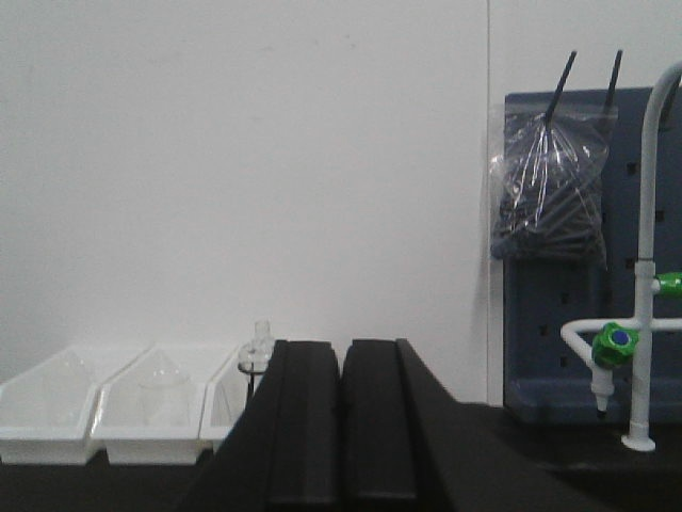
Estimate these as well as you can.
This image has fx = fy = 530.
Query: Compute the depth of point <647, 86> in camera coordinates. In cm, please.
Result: 88.0 cm.
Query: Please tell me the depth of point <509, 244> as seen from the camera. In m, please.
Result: 0.818 m.
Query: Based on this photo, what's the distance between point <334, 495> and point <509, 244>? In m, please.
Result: 0.792 m.
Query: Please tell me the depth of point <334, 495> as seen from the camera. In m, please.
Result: 0.071 m.
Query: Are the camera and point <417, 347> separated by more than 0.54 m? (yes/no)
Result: Yes.
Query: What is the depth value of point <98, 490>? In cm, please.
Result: 70.7 cm.
